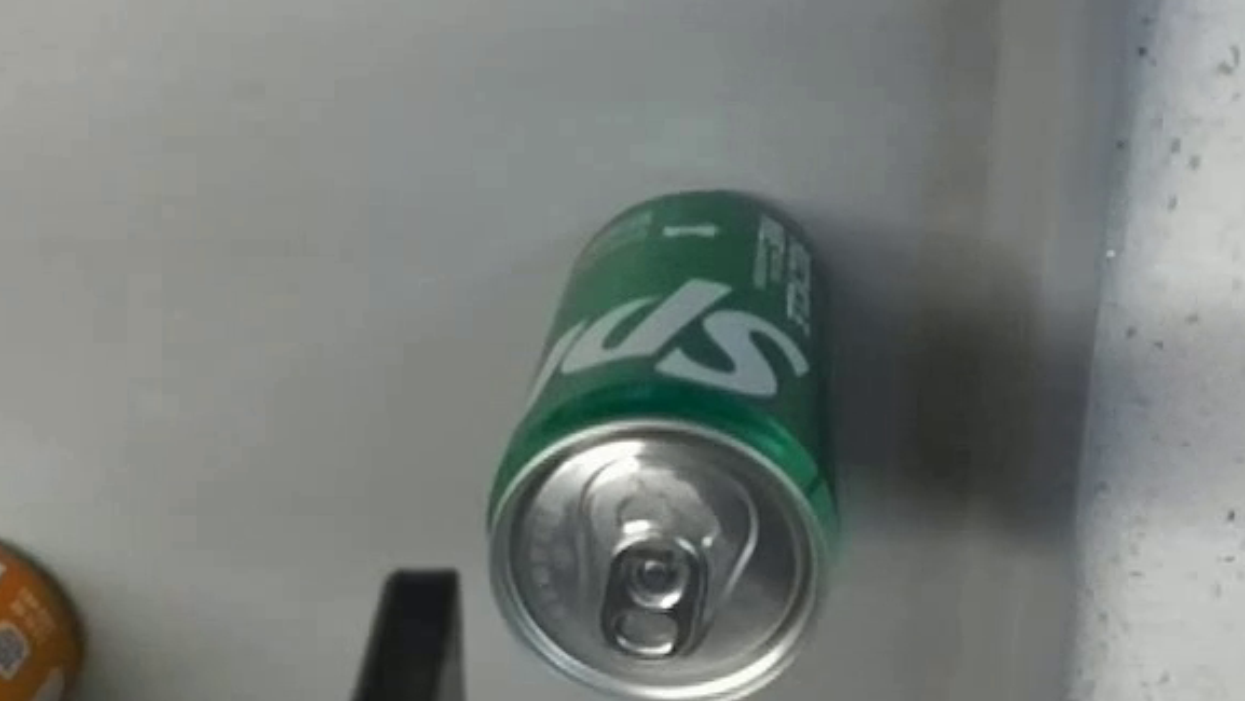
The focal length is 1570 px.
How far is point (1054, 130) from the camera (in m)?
0.302
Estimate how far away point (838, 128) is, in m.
0.319
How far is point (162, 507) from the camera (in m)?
0.385
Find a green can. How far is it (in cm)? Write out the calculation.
Pixel: (667, 482)
Opposite edges: (532, 392), (834, 501)
Apparent size = √((834 - 532)² + (501 - 392)²) = 321 px
Physical size ≈ 4.9 cm
Depth = focal length · physical size / apparent size = 1570 · 4.9 / 321 = 24.0 cm
